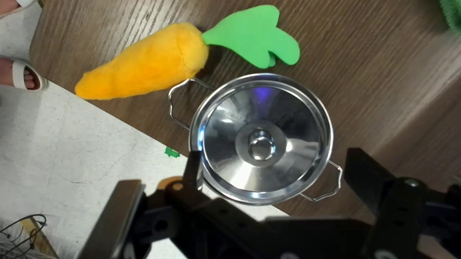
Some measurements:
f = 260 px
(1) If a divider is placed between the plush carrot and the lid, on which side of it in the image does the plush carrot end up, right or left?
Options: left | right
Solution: left
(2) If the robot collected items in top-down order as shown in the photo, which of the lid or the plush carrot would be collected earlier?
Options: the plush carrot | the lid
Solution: the plush carrot
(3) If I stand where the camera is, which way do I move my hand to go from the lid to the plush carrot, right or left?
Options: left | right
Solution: left
